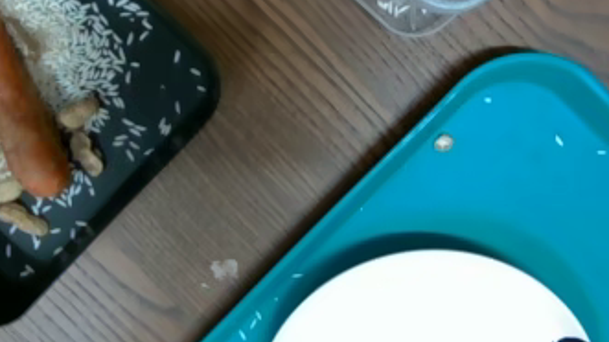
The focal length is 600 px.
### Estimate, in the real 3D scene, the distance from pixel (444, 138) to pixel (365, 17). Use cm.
Estimated: 7.6 centimetres.

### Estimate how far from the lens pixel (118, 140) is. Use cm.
31.6 centimetres.

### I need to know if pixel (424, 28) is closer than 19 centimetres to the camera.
No.

